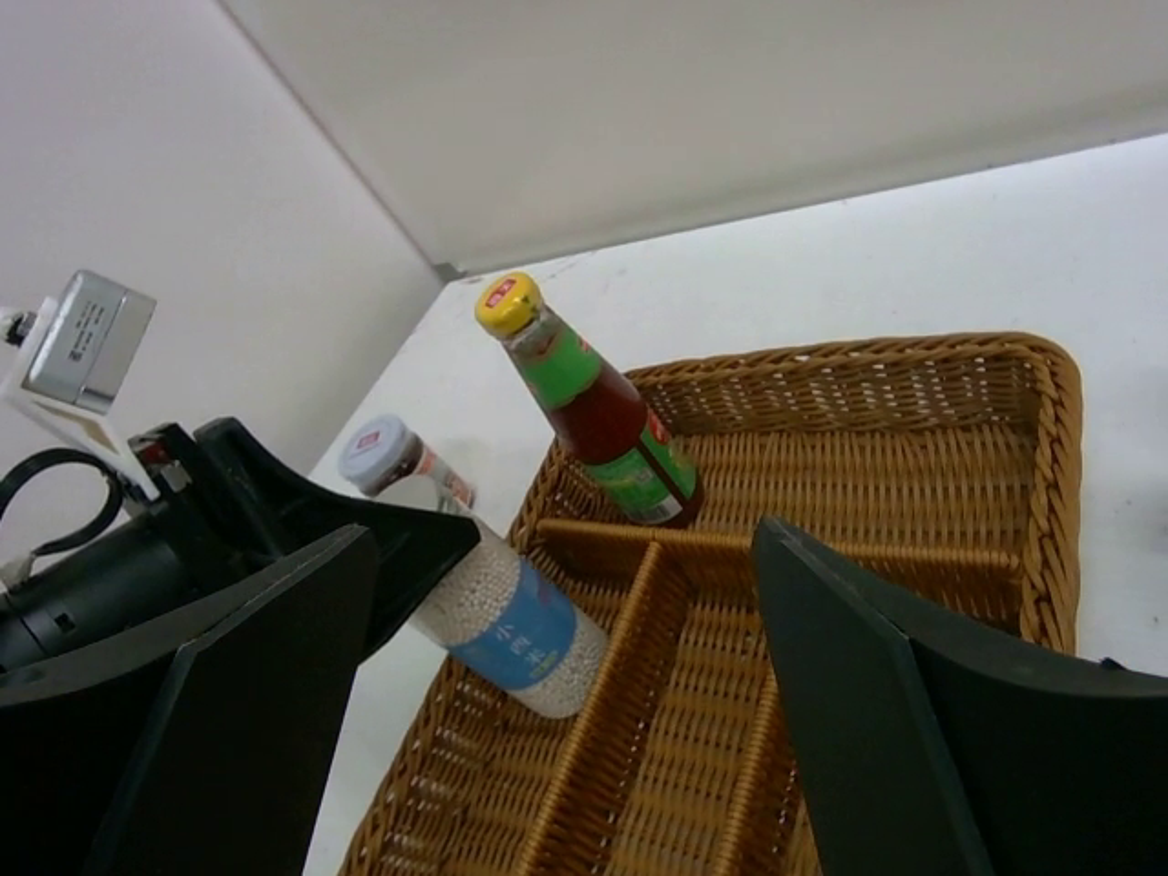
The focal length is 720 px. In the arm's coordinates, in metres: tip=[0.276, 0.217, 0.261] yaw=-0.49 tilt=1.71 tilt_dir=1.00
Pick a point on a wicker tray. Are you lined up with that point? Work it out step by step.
Wicker tray: at (922, 455)
Going straight down, the gripper lands at: (876, 872)
Error right in the picture: about 0.085 m
Error up in the picture: about 0.187 m
Picture right, in the arm's axes = (cos(yaw), sin(yaw)) = (cos(-0.49), sin(-0.49)) = (0.882, -0.471)
Picture up, in the arm's axes = (-sin(yaw), cos(yaw)) = (0.471, 0.882)
Move = error right * picture right + error up * picture up = 0.085 * (0.882, -0.471) + 0.187 * (0.471, 0.882) = (0.163, 0.125) m
Goal = tip + move = (0.276, 0.217) + (0.163, 0.125) = (0.439, 0.342) m
Distance to move = sqrt(0.163^2 + 0.125^2) = 0.205 m
Lined up (within 0.02 m)? 0.205 >= 0.02, so no
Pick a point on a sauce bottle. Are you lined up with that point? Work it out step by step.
Sauce bottle: at (603, 420)
Going straight down, the gripper lands at: (876, 872)
Error right in the picture: about -0.053 m
Error up in the picture: about 0.194 m
Picture right, in the arm's axes = (cos(yaw), sin(yaw)) = (cos(-0.49), sin(-0.49)) = (0.882, -0.471)
Picture up, in the arm's axes = (-sin(yaw), cos(yaw)) = (0.471, 0.882)
Move = error right * picture right + error up * picture up = -0.053 * (0.882, -0.471) + 0.194 * (0.471, 0.882) = (0.045, 0.196) m
Goal = tip + move = (0.276, 0.217) + (0.045, 0.196) = (0.321, 0.413) m
Distance to move = sqrt(0.045^2 + 0.196^2) = 0.201 m
Lined up (within 0.02 m)? 0.201 >= 0.02, so no
